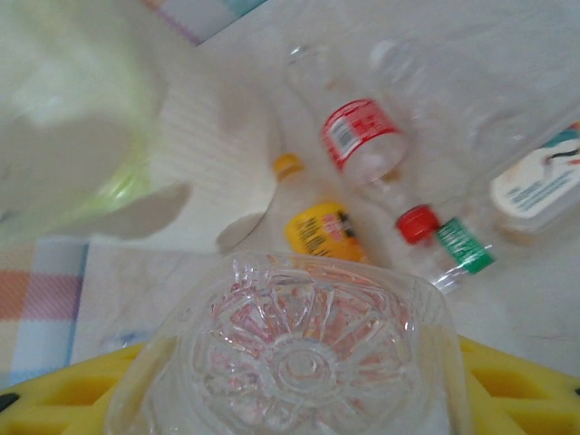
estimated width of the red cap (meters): 0.028
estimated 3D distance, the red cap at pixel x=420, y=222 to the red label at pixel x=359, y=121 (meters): 0.097
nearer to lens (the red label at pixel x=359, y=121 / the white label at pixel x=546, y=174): white label
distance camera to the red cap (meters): 0.263
